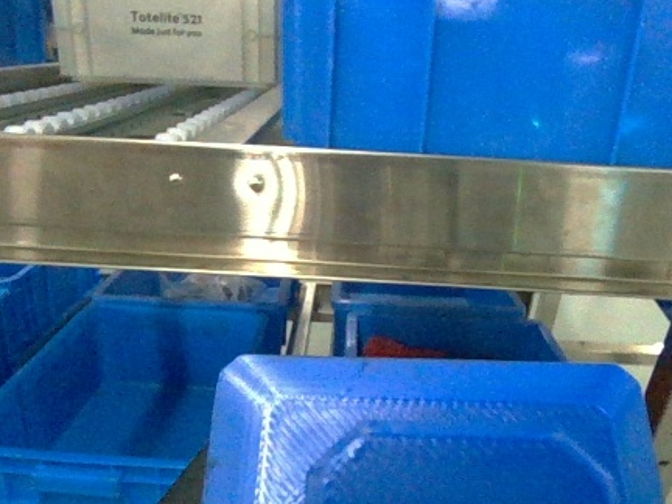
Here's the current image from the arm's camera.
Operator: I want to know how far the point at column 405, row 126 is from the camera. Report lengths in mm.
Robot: 442
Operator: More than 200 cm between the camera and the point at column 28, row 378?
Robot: No.
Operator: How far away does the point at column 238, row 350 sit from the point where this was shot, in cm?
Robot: 110
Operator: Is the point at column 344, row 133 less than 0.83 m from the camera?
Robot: Yes.
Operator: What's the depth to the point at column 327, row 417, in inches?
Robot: 3
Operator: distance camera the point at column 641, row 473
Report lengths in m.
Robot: 0.06
